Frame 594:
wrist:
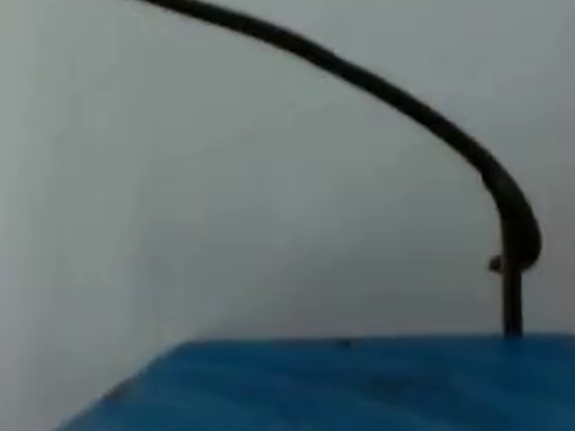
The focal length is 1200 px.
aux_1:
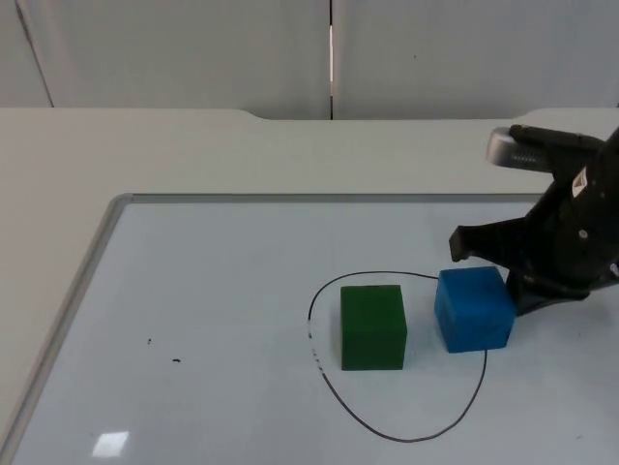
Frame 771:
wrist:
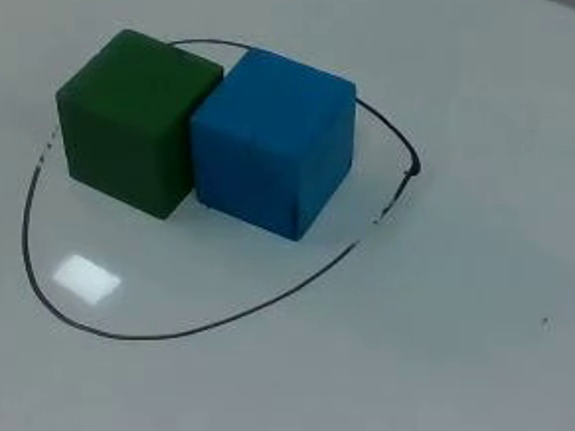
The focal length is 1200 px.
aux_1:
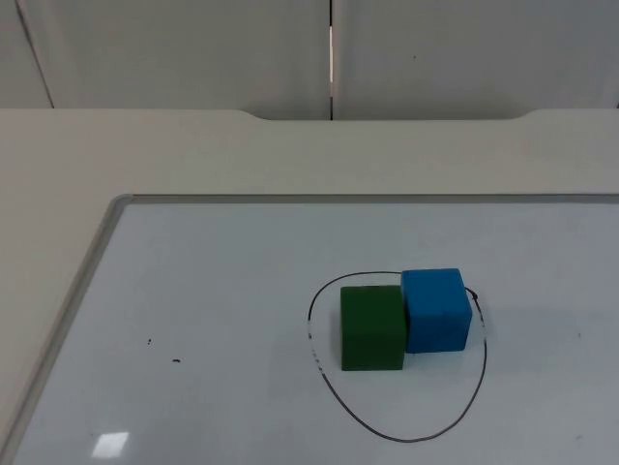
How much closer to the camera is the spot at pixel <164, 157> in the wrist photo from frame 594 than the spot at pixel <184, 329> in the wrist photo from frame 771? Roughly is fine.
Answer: 32 centimeters.
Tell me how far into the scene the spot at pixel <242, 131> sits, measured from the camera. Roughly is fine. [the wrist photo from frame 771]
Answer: Around 46 centimeters.
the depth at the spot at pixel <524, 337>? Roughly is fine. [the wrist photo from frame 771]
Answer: Around 47 centimeters.
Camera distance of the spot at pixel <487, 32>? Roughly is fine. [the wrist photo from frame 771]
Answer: Around 59 centimeters.
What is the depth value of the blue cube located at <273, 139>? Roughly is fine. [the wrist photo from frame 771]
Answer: Around 46 centimeters.
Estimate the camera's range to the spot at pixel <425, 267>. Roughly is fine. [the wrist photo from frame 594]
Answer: Around 14 centimeters.
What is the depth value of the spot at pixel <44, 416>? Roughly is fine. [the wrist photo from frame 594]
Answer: Around 16 centimeters.
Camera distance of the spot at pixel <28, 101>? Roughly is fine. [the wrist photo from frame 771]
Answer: Around 55 centimeters.
